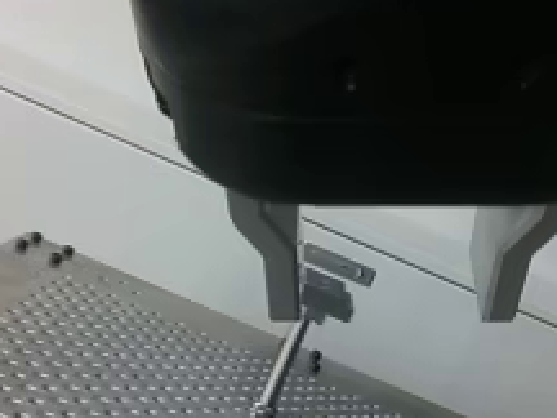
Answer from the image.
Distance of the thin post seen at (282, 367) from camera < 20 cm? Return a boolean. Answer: false
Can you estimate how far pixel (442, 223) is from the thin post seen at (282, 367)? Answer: 87.0 cm
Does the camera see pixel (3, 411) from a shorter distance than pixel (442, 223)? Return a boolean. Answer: true
